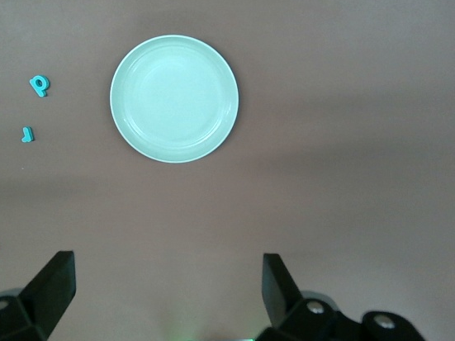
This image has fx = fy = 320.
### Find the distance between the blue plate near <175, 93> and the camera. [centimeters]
51.0 centimeters

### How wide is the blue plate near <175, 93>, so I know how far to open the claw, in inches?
7.8 inches

